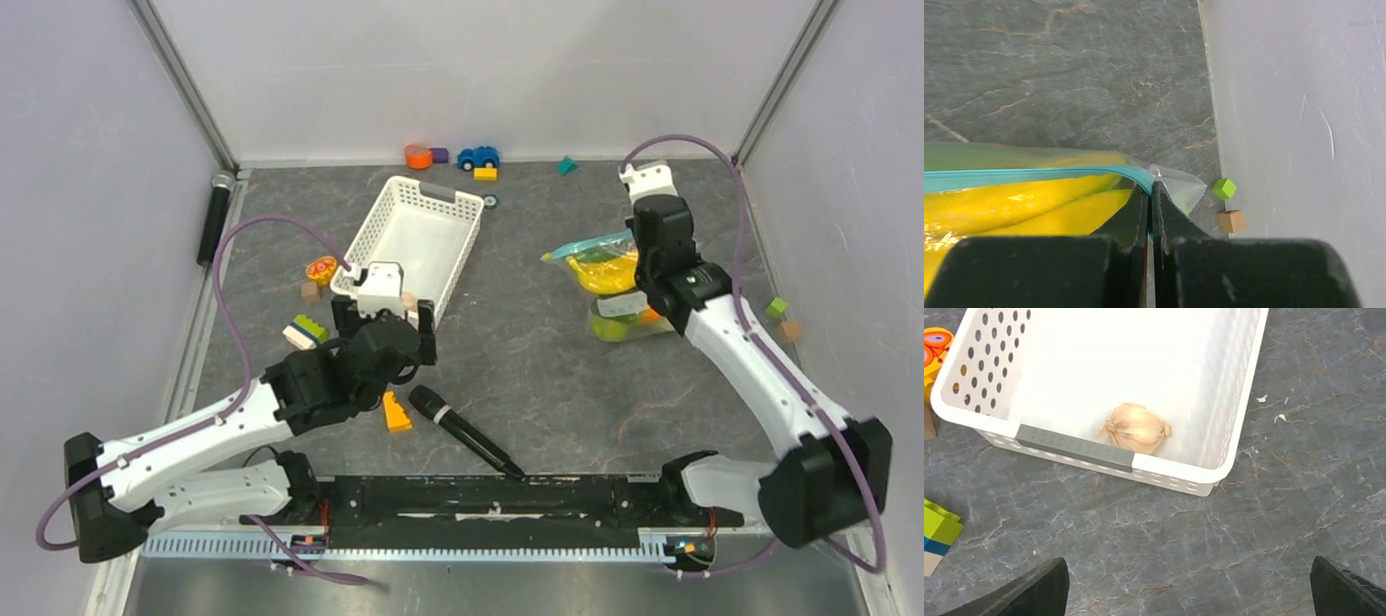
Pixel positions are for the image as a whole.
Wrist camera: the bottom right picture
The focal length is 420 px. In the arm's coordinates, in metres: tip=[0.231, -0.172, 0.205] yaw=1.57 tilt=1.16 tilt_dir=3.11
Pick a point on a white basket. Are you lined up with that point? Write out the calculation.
White basket: pixel (986, 371)
Going straight down, the gripper lands at: (1176, 606)
Gap right in the image ≈ -0.151 m
Gap up in the image ≈ 0.176 m
Image right, in the arm's axes = (cos(yaw), sin(yaw)) = (cos(1.57), sin(1.57)) = (0.001, 1.000)
Image up, in the arm's axes = (-sin(yaw), cos(yaw)) = (-1.000, 0.001)
Move = gap right * image right + gap up * image up = -0.151 * (0.001, 1.000) + 0.176 * (-1.000, 0.001) = (-0.176, -0.151) m
Target = tip + move = (0.231, -0.172) + (-0.176, -0.151) = (0.055, -0.323) m
Distance to move = sqrt((-0.176)^2 + (-0.151)^2) = 0.232 m
Lined up (within 0.02 m)? 0.232 >= 0.02, so no
